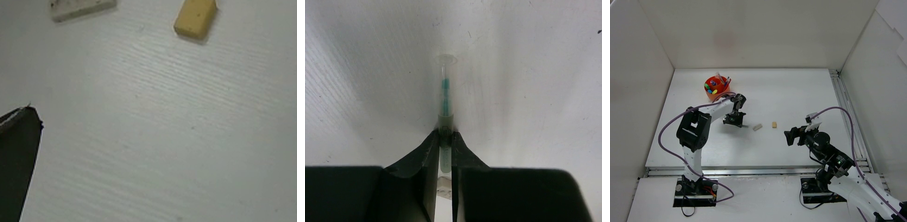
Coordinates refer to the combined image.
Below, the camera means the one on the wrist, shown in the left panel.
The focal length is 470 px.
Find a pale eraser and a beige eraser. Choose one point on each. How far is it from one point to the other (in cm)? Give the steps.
Pale eraser: pixel (83, 1), depth ≈ 37.7 cm
Beige eraser: pixel (195, 12), depth ≈ 35.1 cm
Offset across the image ≈ 8.9 cm
Depth offset = 37.7 - 35.1 = 2.6 cm
Total distance = sqrt(offset across the image^2 + depth offset^2) = sqrt(8.9^2 + 2.6^2) = 9.3 cm
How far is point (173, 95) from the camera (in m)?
0.34
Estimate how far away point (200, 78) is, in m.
0.34
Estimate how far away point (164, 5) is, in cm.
37.2
